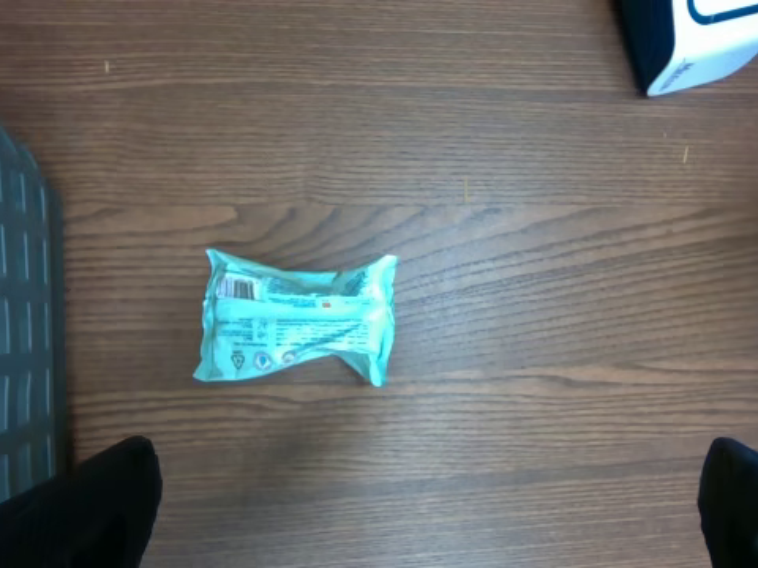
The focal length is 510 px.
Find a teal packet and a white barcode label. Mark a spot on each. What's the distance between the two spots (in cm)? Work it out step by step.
Teal packet: at (285, 317), depth ≈ 31.9 cm
White barcode label: at (236, 286), depth ≈ 32.2 cm
Gap across the image ≈ 3.7 cm
Depth gap = 32.2 − 31.9 = 0.3 cm
Straight-line distance = √(gap across the image² + depth gap²) = √(3.7² + 0.3²) = 3.7 cm
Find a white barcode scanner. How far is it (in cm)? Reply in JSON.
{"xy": [695, 38], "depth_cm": 34.7}
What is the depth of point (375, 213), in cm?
36.5
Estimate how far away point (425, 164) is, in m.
0.374
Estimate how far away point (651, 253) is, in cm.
39.7
